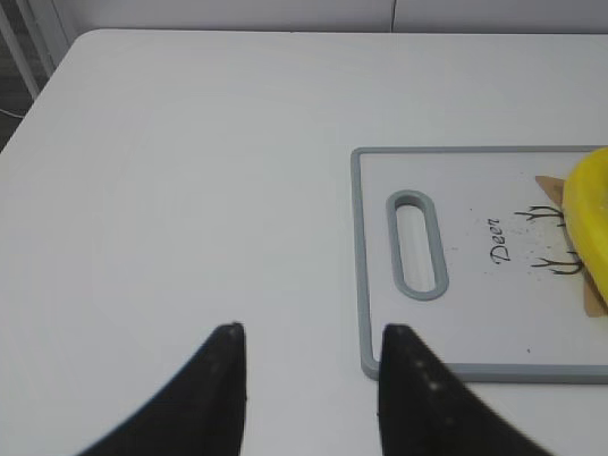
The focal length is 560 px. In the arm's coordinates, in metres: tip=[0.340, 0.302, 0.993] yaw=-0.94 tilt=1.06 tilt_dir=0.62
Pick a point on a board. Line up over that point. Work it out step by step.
Board: pixel (495, 289)
Where the gripper would land: below the image
Gap right in the image ≈ 0.141 m
Gap up in the image ≈ 0.172 m
Image right, in the arm's axes = (cos(yaw), sin(yaw)) = (cos(-0.94), sin(-0.94)) = (0.590, -0.808)
Image up, in the arm's axes = (-sin(yaw), cos(yaw)) = (0.808, 0.590)
Move = gap right · image right + gap up · image up = 0.141 · (0.590, -0.808) + 0.172 · (0.808, 0.590) = (0.222, -0.012) m
Target = tip + move = (0.340, 0.302) + (0.222, -0.012) = (0.562, 0.290) m
Distance to move = √(0.222² + (-0.012)²) = 0.222 m
Lined up to begin with (within 0.02 m)? 0.222 ≥ 0.02, so no
